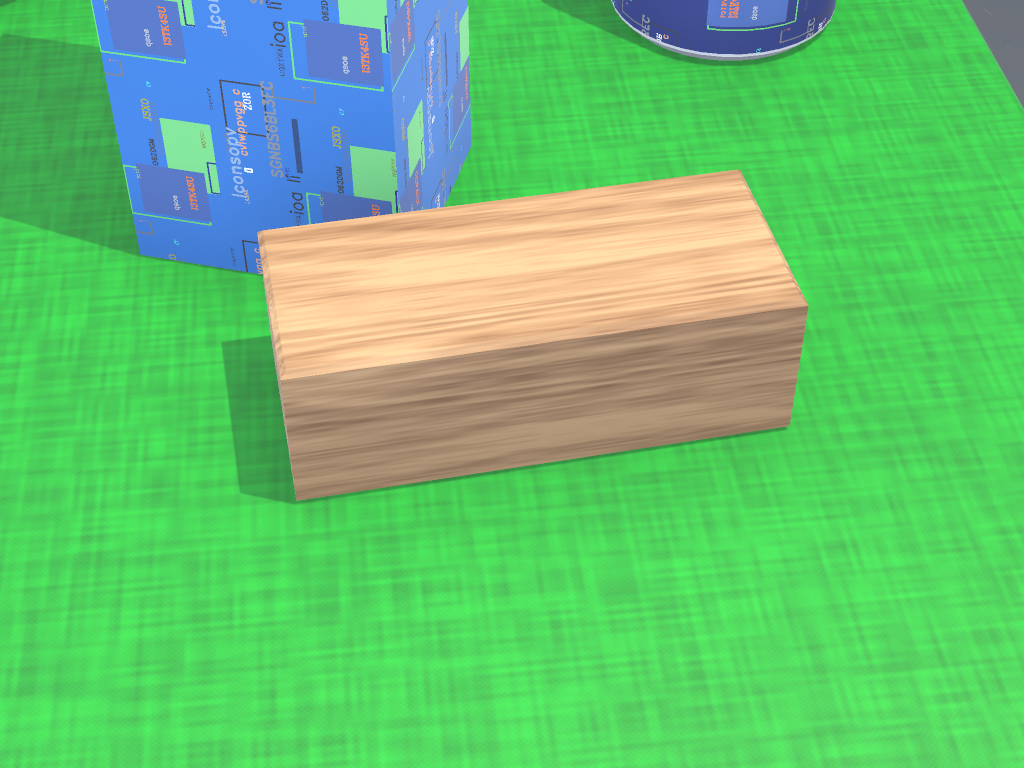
### Okay, the block seen at (529, 331) versus the surface at (458, 96): which one's closer to the camera?
the block seen at (529, 331)

### Okay, the surface at (657, 364) versus the surface at (450, 129): which one's closer to the camera?
the surface at (657, 364)

### How far is the surface at (964, 549) from where the picture was taken?
approximately 39.5 cm

